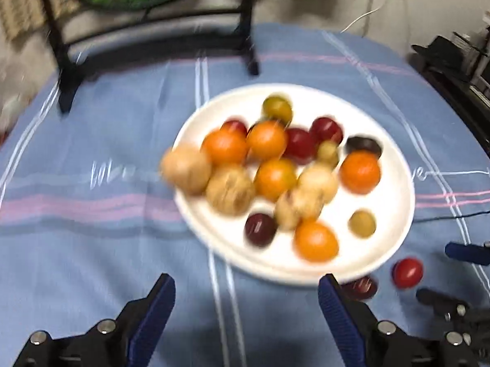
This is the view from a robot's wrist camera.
From the camera's view, does putting your hand on the left side of the tan round fruit at <184, 166> and pushing move the tan round fruit at <184, 166> toward the dark maroon fruit at <260, 229>?
yes
In a horizontally flipped copy of this image, which side of the tan round fruit at <184, 166> would the dark purple fruit at <356, 142> be on, right or left?
left
If y grows downward from the top of the photo, does the dark maroon fruit at <260, 229> have a smaller y than the tan round fruit at <184, 166>?
no
If the photo were flipped upside down, which of the tan round fruit at <184, 166> or the dark maroon fruit at <260, 229> would end up nearer the bottom edge?
the tan round fruit
